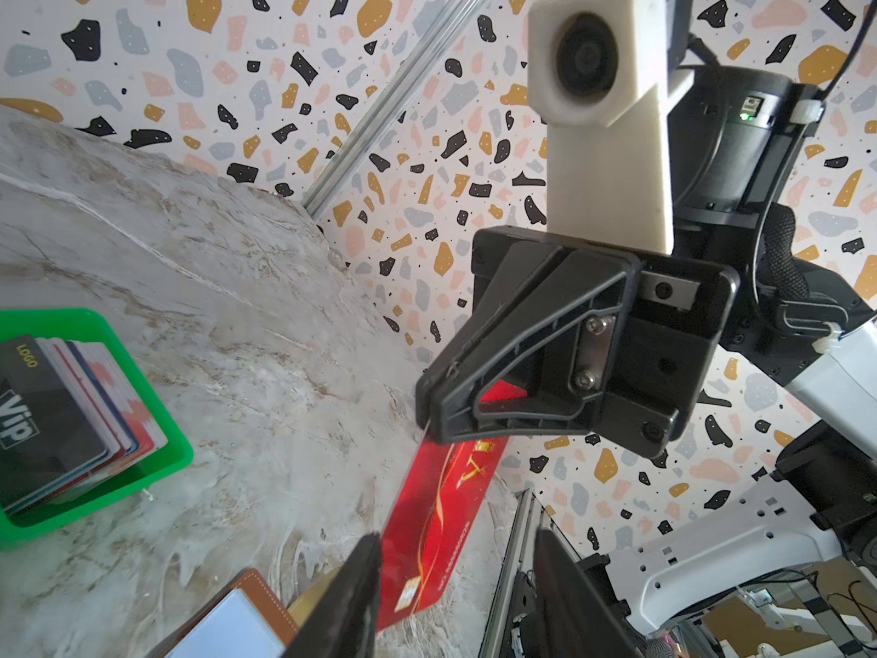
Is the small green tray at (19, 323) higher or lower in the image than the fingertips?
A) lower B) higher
B
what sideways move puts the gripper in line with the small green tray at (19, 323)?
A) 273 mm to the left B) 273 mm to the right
A
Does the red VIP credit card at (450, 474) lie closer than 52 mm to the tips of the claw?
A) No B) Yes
B
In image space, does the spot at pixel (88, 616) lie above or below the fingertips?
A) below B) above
A
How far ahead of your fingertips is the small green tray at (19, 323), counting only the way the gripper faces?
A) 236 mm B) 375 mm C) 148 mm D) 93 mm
C
